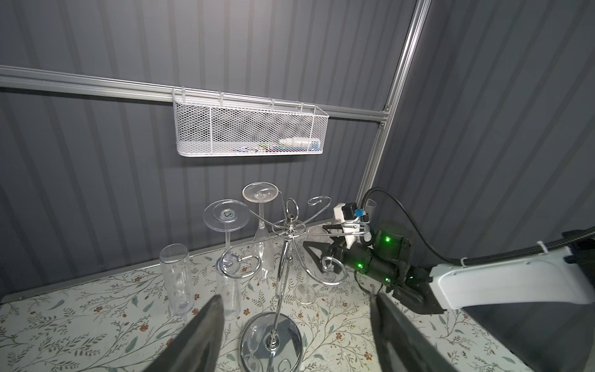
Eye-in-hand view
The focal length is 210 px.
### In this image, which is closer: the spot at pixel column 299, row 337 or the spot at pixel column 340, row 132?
spot at pixel column 299, row 337

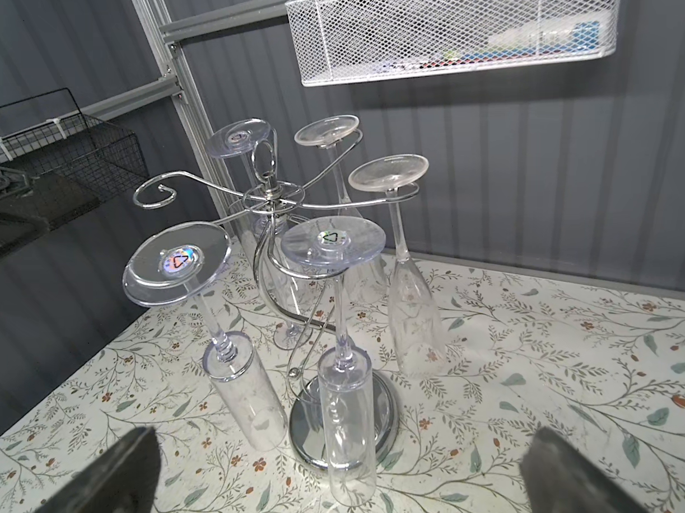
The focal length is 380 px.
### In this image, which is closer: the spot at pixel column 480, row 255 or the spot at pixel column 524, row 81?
spot at pixel column 524, row 81

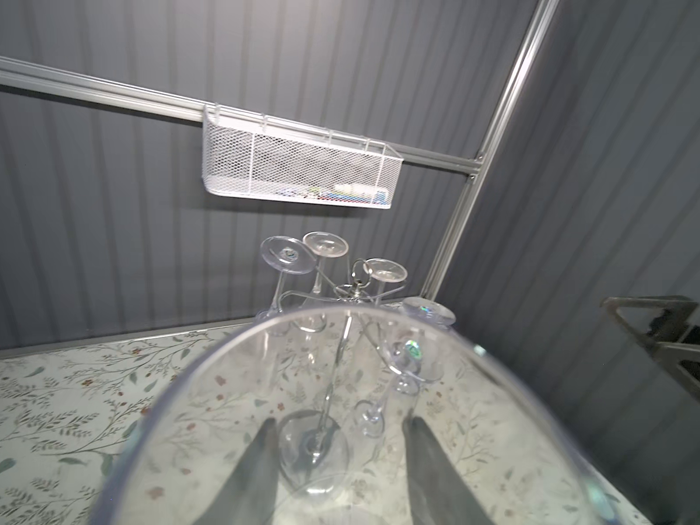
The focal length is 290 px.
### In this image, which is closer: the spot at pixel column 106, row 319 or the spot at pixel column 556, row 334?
spot at pixel column 106, row 319

